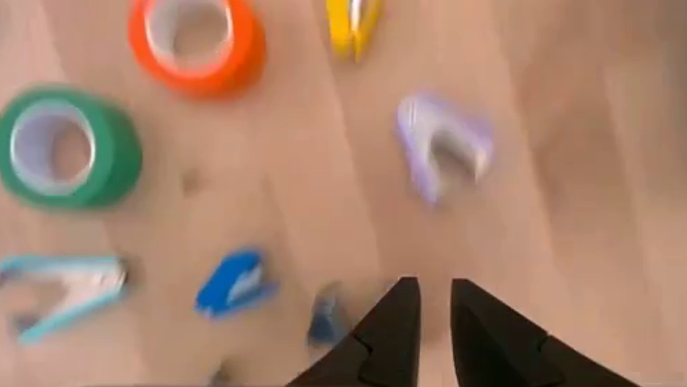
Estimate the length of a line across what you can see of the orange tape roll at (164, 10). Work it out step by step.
Physical size ~ 6.3 cm
Edge pixels: (130, 35), (263, 35)
Size in the image = 263 - 130 = 133 px
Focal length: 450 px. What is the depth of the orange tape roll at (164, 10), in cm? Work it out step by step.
Depth = focal length * physical size / size in the image = 450 * 6.3 / 133 = 21.3 cm
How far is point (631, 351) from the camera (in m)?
0.244
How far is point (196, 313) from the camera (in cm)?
24.6
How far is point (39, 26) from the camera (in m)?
0.243
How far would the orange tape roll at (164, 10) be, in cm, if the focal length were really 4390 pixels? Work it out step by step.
Depth = focal length * physical size / size in the image = 4390 * 6.3 / 133 = 207.9 cm
